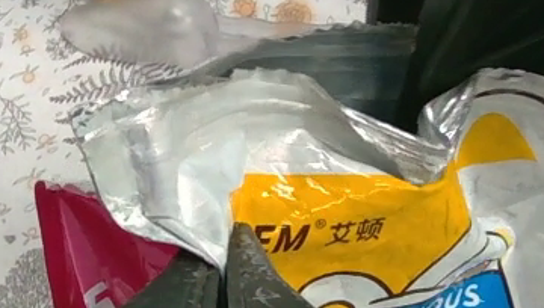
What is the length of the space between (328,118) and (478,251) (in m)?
0.07

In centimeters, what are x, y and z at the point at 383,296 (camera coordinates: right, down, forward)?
(3.0, 3.9, 18.0)

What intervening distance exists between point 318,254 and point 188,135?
49mm

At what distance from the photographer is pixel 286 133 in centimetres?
14.9

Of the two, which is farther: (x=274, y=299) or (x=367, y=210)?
(x=367, y=210)

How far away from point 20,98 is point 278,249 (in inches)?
14.16

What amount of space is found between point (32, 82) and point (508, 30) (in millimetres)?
379

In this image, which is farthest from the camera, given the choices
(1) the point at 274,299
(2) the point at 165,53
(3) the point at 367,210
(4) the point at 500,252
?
(2) the point at 165,53

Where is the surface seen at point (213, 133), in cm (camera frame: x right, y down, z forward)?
(-1.3, -0.4, 13.8)

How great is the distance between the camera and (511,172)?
0.20 meters

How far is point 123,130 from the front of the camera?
12.5 cm

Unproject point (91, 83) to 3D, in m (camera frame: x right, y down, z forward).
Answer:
(-0.132, -0.051, 0.466)

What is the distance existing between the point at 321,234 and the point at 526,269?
8.9 centimetres

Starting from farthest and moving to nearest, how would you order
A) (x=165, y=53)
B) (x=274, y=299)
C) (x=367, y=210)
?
(x=165, y=53) > (x=367, y=210) > (x=274, y=299)

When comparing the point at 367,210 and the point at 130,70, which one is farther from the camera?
the point at 130,70

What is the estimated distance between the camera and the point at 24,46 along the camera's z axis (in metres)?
0.48

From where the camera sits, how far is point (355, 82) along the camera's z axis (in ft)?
0.62

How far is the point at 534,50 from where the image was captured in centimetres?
17.2

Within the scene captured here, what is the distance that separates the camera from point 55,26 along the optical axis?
491mm

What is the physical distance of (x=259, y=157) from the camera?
146mm

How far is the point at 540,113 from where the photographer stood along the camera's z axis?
0.614 feet

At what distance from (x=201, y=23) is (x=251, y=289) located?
39.1 centimetres

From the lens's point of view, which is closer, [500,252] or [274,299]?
[274,299]
